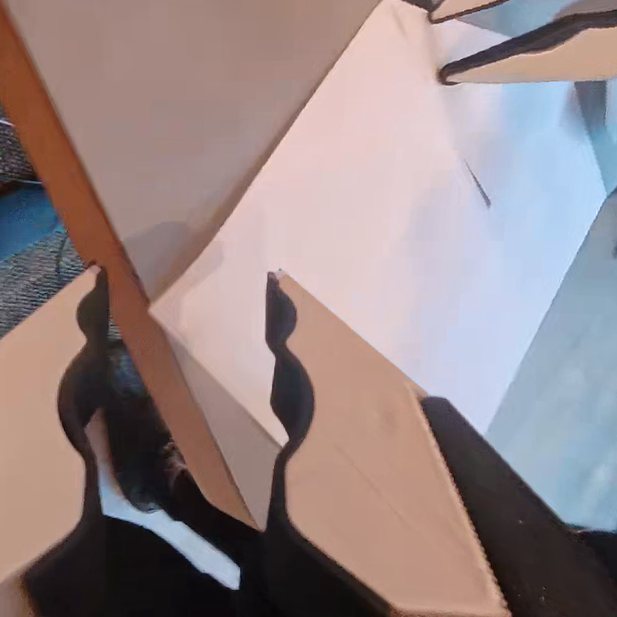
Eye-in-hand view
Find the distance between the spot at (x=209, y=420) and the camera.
18.3cm

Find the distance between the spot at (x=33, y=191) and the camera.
74.9cm

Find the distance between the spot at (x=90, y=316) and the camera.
10.9cm

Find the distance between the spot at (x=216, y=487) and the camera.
20.2cm

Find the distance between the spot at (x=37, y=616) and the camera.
5.9cm

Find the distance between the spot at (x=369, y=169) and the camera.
23.8cm

